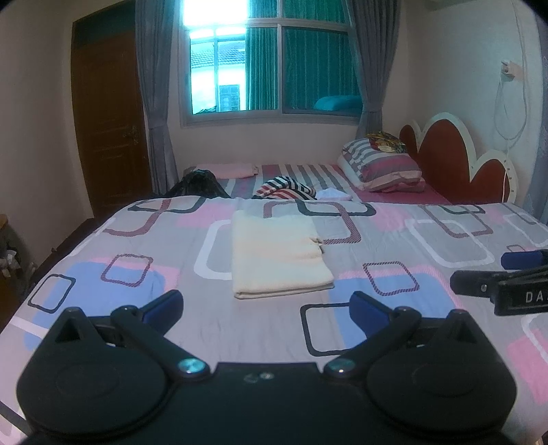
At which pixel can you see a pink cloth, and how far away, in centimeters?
[226,170], 200.1 centimeters

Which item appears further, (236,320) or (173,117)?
(173,117)

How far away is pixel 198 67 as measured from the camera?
6.195 ft

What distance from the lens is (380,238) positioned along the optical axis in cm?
52.8

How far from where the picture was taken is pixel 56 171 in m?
1.781

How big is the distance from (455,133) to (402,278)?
157.7 centimetres

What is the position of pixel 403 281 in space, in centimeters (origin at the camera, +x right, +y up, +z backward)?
(23.3, -8.4, -39.1)

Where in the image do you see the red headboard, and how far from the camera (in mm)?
(455, 161), 1355 mm

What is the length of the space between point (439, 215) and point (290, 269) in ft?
2.247

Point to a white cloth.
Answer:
(334, 194)

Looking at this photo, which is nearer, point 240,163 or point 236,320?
point 236,320

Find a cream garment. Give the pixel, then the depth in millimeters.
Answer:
[277,255], 413 millimeters

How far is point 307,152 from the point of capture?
2197 mm

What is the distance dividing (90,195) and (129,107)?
106.0 centimetres

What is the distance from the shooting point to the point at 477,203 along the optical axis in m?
1.184

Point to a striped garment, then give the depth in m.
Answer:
[284,188], 1.263 m

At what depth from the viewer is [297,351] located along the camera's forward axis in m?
0.270

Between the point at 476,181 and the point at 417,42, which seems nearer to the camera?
the point at 476,181

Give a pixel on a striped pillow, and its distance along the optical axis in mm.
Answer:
(382, 166), 1600 mm

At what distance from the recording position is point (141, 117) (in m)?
1.911

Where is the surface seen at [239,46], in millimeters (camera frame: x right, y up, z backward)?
(-266, 1670, -1816)

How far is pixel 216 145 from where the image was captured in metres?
2.139

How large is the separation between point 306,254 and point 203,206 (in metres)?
0.328
